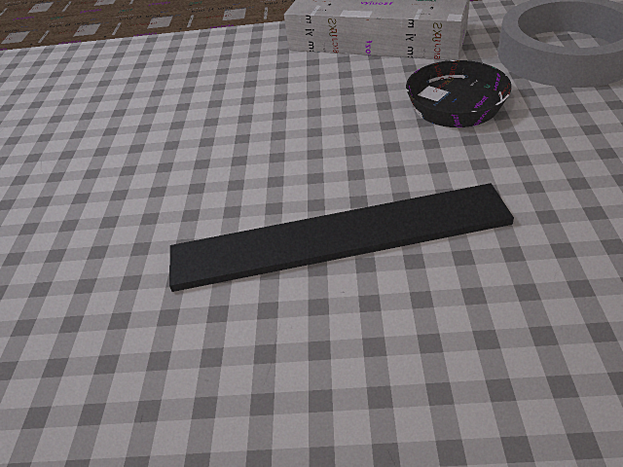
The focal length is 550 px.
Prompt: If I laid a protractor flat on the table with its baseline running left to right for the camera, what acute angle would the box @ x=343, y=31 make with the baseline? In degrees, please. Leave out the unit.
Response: 19

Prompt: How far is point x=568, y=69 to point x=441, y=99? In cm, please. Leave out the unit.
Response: 8.6

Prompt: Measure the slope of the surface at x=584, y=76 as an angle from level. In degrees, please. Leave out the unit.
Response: 90

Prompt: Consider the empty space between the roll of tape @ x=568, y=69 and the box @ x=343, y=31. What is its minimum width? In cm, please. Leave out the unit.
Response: 2.8

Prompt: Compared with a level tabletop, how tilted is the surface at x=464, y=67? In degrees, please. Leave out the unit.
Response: 69

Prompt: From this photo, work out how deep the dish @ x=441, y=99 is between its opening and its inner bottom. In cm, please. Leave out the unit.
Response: 1.1

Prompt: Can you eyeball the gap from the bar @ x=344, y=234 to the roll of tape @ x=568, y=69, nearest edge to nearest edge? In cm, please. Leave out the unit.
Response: 12.4

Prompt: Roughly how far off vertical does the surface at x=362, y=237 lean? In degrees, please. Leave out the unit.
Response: 90

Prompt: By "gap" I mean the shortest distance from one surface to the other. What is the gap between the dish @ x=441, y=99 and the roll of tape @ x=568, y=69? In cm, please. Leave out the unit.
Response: 2.4

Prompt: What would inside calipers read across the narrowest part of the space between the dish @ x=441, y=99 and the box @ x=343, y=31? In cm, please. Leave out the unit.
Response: 2.7

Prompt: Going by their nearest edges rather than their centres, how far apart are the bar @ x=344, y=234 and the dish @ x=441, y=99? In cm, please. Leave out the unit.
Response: 5.9

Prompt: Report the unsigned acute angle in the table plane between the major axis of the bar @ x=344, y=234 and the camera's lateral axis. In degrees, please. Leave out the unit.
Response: 10

